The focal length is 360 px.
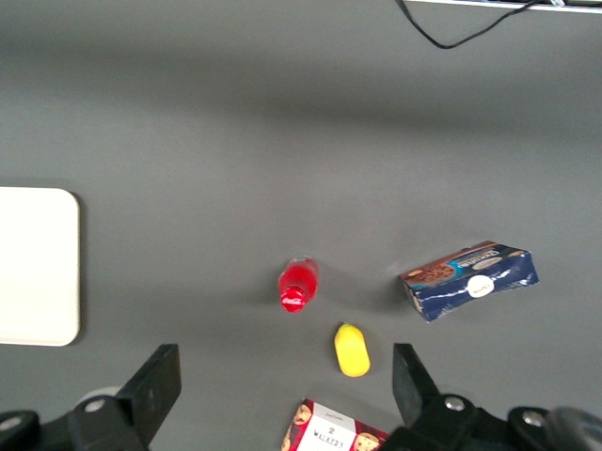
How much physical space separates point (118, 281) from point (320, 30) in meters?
0.51

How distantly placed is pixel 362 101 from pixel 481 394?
1.651ft

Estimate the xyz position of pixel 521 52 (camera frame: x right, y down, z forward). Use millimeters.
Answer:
(335, -270, 556)

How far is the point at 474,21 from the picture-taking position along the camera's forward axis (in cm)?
55.5

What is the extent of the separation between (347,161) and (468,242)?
0.23 metres

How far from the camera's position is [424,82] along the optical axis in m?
0.56

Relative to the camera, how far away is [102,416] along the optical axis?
0.306 feet

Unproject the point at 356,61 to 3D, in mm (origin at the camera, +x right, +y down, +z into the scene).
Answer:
(80, -256, 561)

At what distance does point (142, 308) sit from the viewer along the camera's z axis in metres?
0.58

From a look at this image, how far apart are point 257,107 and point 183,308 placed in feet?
1.12

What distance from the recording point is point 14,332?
57.9 centimetres

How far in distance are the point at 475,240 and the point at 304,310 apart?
0.29m

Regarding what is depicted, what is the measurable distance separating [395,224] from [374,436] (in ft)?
1.09

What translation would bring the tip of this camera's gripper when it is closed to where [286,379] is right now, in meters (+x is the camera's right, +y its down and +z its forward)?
(-0.021, 0.193, 0.426)

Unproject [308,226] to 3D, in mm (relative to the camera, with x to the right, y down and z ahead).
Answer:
(6, 1, 567)

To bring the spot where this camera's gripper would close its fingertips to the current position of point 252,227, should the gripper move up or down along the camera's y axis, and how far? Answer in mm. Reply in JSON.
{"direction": "up", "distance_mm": 51}

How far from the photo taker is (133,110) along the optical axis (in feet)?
1.86

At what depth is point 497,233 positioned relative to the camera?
0.57m

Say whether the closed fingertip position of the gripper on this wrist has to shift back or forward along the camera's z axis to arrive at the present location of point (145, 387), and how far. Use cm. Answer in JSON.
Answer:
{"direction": "back", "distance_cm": 4.1}

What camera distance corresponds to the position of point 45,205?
570mm

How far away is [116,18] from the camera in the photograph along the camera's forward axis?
1.861 feet

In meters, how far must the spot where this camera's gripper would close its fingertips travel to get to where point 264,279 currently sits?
0.42
